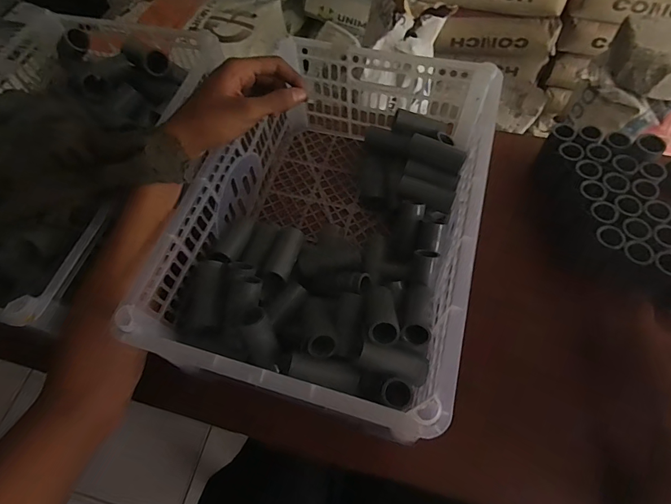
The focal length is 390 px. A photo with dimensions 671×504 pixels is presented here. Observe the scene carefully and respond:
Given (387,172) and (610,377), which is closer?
(610,377)

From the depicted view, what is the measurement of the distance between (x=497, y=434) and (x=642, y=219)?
28.5 cm

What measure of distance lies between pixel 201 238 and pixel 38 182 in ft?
0.569

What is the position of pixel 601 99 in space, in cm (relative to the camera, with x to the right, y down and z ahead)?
(63.2, -36.2, 94.7)

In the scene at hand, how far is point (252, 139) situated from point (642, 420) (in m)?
0.492

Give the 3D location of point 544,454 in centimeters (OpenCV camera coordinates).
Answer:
(21.6, 21.0, 41.3)

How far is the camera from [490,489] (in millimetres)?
420

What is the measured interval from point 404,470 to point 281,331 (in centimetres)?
22.1

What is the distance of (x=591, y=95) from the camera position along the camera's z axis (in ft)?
3.153

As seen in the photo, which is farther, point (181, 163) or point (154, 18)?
point (154, 18)

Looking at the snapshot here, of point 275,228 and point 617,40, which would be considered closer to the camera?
point 275,228

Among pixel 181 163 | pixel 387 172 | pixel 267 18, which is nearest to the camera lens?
pixel 181 163

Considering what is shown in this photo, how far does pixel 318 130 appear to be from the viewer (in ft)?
1.991

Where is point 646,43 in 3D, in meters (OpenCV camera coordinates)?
(0.682, -0.457, 0.874)

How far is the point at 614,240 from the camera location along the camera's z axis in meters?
0.427

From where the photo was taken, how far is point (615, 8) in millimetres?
1080

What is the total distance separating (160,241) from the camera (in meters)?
0.362

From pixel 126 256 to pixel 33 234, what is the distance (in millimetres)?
116

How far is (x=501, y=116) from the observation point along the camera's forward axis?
41.05 inches

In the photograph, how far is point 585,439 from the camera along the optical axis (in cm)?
40.0

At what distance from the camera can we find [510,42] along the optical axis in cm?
120.3

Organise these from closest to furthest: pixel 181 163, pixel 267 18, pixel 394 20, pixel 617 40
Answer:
pixel 181 163 → pixel 394 20 → pixel 617 40 → pixel 267 18

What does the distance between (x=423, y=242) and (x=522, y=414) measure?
0.707ft
